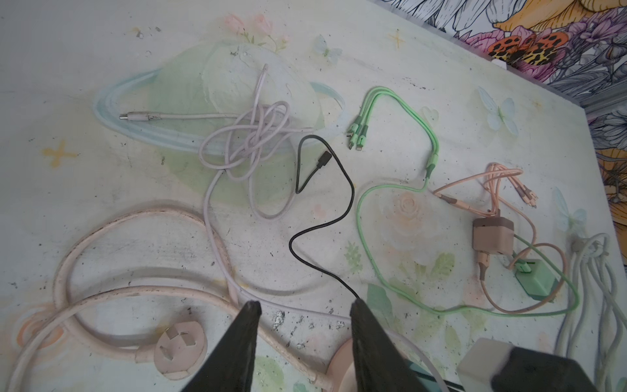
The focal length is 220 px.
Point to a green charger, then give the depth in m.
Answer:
[536, 278], 0.327 m

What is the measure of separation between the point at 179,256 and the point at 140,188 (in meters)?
0.070

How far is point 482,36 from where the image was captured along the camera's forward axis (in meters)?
0.458

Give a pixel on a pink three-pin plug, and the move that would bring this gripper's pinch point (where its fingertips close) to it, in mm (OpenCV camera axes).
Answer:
(180, 350), offset (-98, 68, 79)

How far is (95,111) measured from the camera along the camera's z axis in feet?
0.687

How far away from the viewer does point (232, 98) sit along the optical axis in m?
0.257

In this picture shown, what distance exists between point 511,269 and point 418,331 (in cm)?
20.6

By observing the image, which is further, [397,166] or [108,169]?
[397,166]

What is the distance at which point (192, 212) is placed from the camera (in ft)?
0.718

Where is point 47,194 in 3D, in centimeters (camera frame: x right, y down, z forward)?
(-21.8, 0.5, 18.5)

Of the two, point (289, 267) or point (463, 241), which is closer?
point (289, 267)

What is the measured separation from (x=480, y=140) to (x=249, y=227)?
0.422 meters

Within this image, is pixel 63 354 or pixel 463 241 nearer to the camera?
pixel 63 354

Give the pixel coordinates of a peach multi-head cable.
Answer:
(491, 180)

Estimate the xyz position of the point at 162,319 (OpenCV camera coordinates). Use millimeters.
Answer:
(-125, 108, 193)

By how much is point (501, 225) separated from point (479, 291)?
0.095 m

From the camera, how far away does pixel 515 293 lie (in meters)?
0.341

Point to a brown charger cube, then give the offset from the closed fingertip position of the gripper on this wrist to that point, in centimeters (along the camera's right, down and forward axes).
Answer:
(491,234), offset (26.4, 0.9, 21.6)

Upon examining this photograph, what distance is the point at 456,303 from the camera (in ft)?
0.986

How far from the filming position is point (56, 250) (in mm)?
180

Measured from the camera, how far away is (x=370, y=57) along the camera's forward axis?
13.59 inches
